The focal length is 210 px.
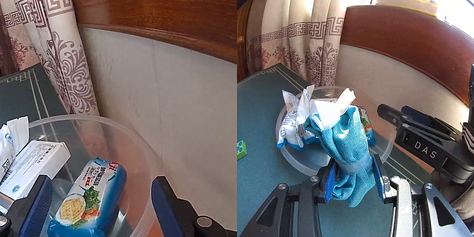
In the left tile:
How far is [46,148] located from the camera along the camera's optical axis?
0.232 metres

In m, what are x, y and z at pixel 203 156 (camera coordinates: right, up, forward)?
(0.056, -0.025, 0.130)

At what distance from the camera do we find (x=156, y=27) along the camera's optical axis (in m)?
0.112

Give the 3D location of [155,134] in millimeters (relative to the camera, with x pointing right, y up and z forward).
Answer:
(34, -14, 195)

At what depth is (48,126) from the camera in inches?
11.04

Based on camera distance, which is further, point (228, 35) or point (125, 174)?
point (125, 174)

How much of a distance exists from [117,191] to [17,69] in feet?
2.964

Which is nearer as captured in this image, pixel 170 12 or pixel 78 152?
pixel 170 12

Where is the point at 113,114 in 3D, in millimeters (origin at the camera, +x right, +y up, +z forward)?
(-7, 6, 296)

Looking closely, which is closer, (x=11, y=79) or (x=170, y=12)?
(x=170, y=12)

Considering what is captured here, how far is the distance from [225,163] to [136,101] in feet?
0.386

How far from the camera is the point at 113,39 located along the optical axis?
199 mm

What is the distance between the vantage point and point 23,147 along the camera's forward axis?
24.6 centimetres

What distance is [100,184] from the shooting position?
193 millimetres

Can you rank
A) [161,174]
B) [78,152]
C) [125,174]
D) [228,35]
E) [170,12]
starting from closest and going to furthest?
1. [228,35]
2. [170,12]
3. [161,174]
4. [125,174]
5. [78,152]

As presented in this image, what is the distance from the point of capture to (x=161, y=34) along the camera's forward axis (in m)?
0.111

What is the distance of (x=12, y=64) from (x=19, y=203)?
0.977m

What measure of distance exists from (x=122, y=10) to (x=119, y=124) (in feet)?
0.466

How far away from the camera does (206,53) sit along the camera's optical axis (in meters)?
0.085

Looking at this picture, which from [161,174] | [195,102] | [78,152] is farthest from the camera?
[78,152]

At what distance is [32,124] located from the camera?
0.277 meters

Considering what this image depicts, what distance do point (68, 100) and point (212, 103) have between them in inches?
10.27

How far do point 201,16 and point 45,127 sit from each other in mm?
249
